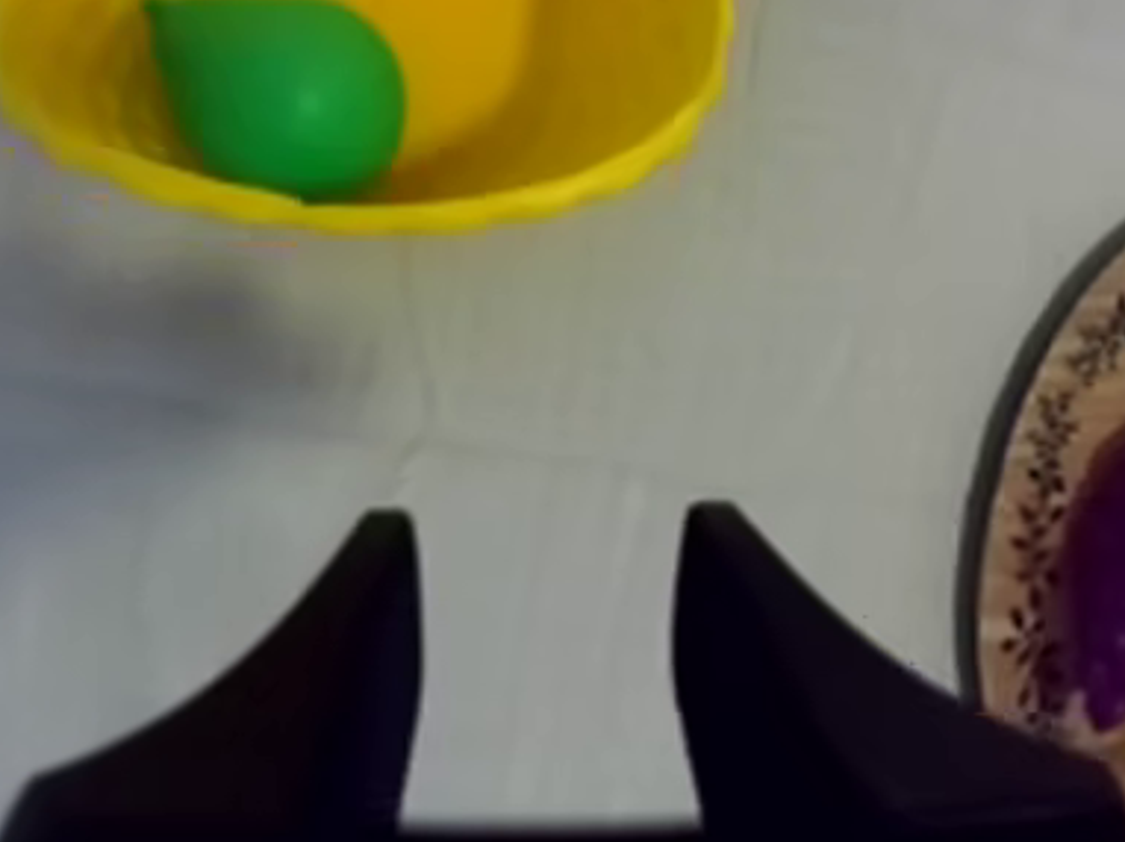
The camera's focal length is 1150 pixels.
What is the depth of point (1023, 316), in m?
0.401
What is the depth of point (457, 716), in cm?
37.5
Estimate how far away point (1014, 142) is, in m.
0.402
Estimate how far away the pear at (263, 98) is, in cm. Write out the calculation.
True size ≈ 7.4 cm
Edges: (169, 98), (401, 98)
Apparent size = 401 − 169 = 232 px
Depth = focal length × true size ÷ apparent size = 1150 × 7.4 ÷ 232 = 36.7 cm
